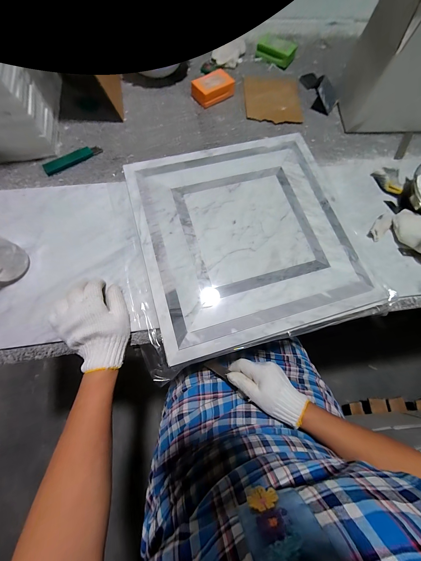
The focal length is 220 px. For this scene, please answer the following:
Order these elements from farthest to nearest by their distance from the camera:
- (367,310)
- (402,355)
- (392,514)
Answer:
(402,355)
(367,310)
(392,514)

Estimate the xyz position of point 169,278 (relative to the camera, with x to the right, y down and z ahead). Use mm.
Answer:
(-71, -3, 379)

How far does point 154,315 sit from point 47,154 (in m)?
0.431

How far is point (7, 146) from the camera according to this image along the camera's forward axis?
0.443 m

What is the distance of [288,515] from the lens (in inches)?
6.55

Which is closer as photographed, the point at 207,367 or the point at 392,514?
the point at 392,514

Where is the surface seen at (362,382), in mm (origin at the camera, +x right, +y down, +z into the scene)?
(832, 558, 1211)

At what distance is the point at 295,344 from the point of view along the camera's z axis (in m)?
0.484

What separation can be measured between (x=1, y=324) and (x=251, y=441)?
1.401 ft

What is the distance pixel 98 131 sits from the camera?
512 millimetres

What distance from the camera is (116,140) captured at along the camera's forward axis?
50.6 cm

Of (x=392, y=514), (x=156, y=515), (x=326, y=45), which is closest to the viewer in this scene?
(x=392, y=514)

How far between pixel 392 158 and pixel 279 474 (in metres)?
0.692

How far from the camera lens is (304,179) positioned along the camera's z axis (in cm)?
47.1

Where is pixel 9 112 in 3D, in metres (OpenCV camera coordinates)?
(-0.354, -0.296, 0.389)

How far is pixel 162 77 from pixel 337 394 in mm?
1616

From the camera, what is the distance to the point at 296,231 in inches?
16.70

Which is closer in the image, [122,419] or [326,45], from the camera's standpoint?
[326,45]

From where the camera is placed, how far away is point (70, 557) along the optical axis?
19.8 cm

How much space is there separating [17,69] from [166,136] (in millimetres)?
269

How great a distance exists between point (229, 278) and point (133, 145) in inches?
15.32

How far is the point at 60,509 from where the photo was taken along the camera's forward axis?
0.219m
